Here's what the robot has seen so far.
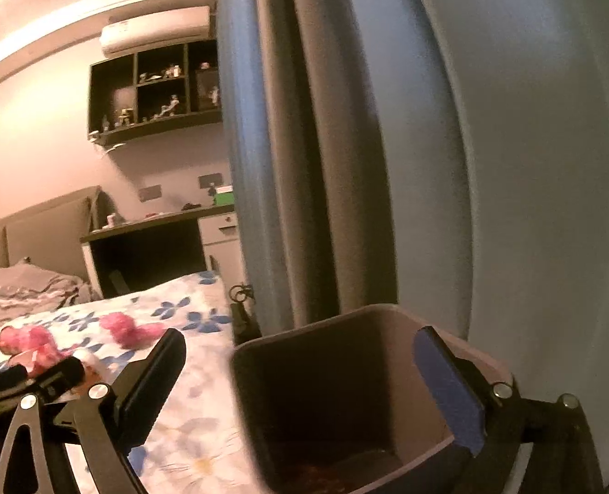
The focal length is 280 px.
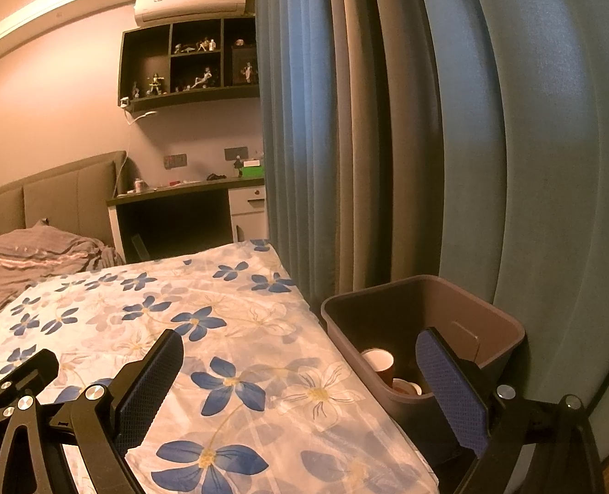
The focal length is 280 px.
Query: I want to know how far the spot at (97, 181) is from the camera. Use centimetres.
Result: ~150.8 cm
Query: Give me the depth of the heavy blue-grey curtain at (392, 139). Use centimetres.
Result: ~46.1 cm
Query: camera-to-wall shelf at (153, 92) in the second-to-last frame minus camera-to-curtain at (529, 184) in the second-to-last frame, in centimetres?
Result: ~137.7 cm
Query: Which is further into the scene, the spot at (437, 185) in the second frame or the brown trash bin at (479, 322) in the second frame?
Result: the spot at (437, 185) in the second frame
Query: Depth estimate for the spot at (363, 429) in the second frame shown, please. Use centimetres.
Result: ~23.0 cm
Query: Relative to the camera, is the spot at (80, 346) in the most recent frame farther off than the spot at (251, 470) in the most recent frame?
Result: yep
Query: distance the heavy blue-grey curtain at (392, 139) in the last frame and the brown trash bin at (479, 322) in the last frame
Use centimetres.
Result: ~34.0 cm
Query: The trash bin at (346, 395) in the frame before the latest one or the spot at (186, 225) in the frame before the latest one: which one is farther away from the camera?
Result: the spot at (186, 225) in the frame before the latest one
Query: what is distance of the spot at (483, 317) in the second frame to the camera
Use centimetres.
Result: ~36.1 cm
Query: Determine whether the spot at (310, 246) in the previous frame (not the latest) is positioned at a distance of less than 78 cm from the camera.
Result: yep
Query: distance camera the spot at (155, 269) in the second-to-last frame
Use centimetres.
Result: ~161.5 cm
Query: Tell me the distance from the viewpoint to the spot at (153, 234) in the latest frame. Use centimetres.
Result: ~170.7 cm
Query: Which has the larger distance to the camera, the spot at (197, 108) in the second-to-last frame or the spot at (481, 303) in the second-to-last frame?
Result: the spot at (197, 108) in the second-to-last frame
